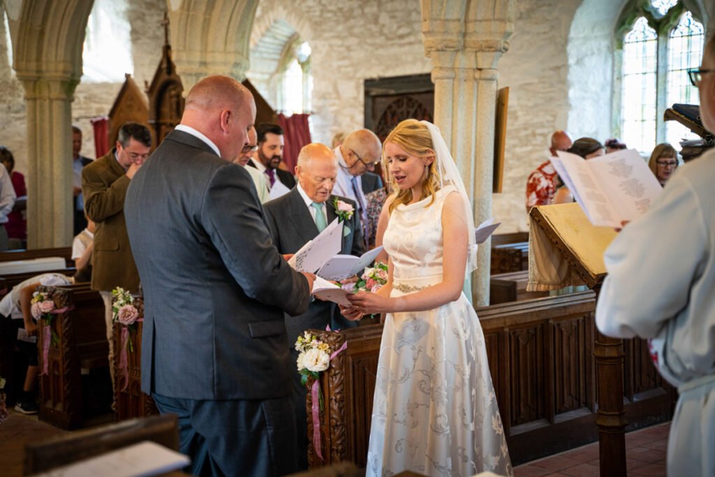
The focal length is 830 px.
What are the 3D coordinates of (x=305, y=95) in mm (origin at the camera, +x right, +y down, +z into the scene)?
(-914, -2516, 14562)

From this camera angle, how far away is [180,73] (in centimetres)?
866

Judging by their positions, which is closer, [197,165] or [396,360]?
[197,165]

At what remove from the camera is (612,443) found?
3.40 m

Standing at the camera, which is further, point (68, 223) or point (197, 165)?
point (68, 223)

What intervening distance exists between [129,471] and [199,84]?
1.57m

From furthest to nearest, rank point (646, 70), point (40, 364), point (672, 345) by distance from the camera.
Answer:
1. point (646, 70)
2. point (40, 364)
3. point (672, 345)

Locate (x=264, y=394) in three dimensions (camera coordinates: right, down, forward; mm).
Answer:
(-312, 526, 2797)

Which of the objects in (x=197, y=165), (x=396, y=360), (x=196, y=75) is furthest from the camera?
(x=196, y=75)

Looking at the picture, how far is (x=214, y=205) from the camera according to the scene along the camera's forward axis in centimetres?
262

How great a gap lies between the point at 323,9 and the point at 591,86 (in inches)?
179

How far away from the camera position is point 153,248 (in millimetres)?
2736

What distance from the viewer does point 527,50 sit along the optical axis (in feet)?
36.8

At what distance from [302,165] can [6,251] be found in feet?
16.9

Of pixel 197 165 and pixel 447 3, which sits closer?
pixel 197 165

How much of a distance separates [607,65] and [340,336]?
8.70 meters

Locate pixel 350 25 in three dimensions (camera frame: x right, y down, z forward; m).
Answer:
(-0.10, -3.36, 13.05)

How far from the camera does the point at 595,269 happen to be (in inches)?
121

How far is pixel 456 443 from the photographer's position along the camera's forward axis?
11.5 ft

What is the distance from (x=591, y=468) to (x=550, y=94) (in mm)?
7454

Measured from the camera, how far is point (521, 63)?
11305mm

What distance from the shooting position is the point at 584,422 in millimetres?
4977

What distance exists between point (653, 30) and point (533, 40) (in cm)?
157
